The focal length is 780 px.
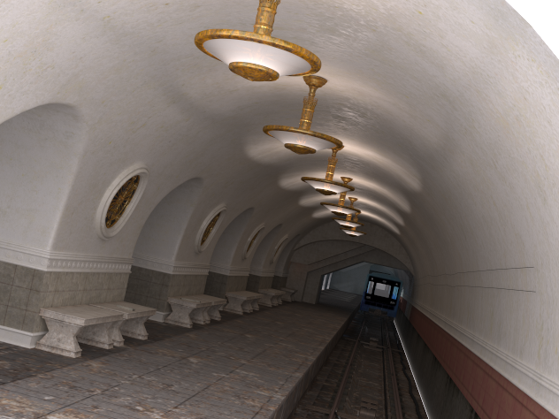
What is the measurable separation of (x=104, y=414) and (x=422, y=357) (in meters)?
17.2

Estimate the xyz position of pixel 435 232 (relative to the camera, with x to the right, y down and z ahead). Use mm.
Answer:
(3355, 512, 17105)

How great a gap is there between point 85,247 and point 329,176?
538 cm

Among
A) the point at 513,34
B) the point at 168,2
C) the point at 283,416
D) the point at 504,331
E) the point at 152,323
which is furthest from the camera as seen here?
the point at 152,323

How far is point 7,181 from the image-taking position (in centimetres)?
961

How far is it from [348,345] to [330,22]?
2420 centimetres

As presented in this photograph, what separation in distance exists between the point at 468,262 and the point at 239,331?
584cm

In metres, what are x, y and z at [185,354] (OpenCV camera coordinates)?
(-1.43, 2.21, 11.77)

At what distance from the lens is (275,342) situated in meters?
16.2

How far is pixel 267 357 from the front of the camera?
13583mm

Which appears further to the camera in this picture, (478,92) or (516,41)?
(478,92)

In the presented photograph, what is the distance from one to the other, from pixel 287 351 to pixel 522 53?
10.7 meters

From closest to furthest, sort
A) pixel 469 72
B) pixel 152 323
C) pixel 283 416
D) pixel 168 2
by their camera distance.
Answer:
pixel 469 72, pixel 168 2, pixel 283 416, pixel 152 323

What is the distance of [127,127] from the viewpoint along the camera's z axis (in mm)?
9743

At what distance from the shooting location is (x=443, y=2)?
560cm

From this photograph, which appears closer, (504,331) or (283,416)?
(504,331)

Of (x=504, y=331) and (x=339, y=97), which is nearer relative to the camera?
(x=504, y=331)

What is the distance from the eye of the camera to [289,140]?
956 cm

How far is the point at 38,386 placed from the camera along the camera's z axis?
755 centimetres

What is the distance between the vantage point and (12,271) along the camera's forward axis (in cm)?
958

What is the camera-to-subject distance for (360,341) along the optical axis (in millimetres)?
32374

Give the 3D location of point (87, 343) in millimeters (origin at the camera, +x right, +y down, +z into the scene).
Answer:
(-2679, 1865, 10734)

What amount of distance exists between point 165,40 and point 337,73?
7.52 feet
